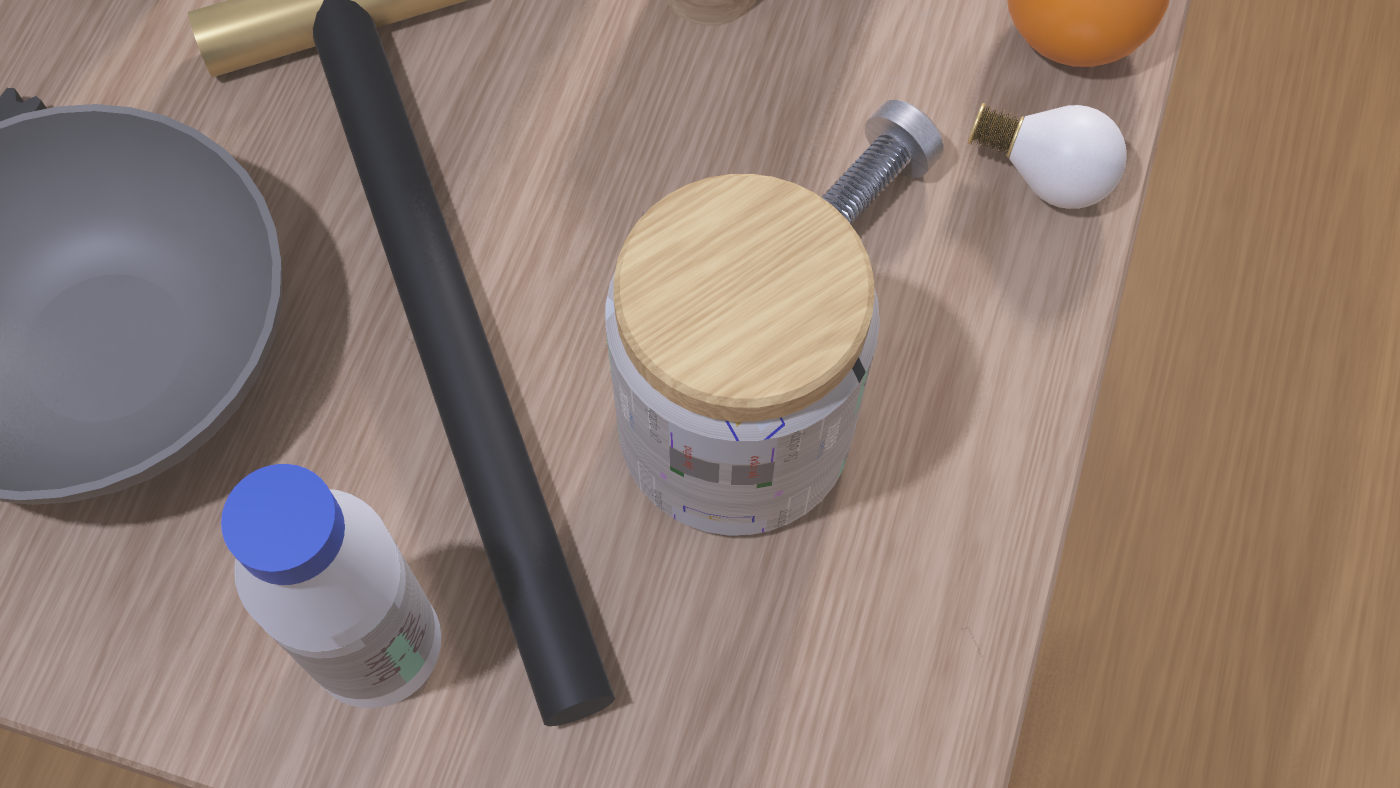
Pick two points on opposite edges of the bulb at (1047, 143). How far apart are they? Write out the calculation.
Physical span ≈ 3.4 cm
Edge pixels: (1046, 201), (1048, 110)
Apparent span = √((1048 − 1046)² + (201 − 110)²) = 91 px
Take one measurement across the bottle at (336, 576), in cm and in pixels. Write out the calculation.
Physical span ≈ 4.4 cm
Edge pixels: (274, 639), (386, 528)
Apparent span = √((386 − 274)² + (639 − 528)²) = 158 px
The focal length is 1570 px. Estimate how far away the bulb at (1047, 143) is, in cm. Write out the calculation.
Distance from the camera = focal length × physical span ÷ apparent span = 1570 × 3.4 ÷ 91 = 58.7 cm
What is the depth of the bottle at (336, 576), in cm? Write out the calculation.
Distance from the camera = focal length × physical span ÷ apparent span = 1570 × 4.4 ÷ 158 = 43.7 cm
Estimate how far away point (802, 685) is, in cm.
53.7
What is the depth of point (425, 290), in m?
0.567
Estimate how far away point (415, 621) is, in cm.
49.5
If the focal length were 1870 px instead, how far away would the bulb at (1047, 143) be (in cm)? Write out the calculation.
Distance from the camera = focal length × physical span ÷ apparent span = 1870 × 3.4 ÷ 91 = 69.9 cm
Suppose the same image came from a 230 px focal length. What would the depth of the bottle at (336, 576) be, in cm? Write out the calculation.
Distance from the camera = focal length × physical span ÷ apparent span = 230 × 4.4 ÷ 158 = 6.4 cm
